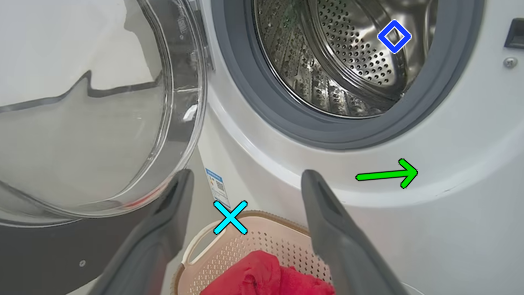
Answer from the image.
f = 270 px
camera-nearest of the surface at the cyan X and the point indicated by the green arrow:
The point indicated by the green arrow
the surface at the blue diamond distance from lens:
56 centimetres
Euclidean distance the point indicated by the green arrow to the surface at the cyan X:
30 centimetres
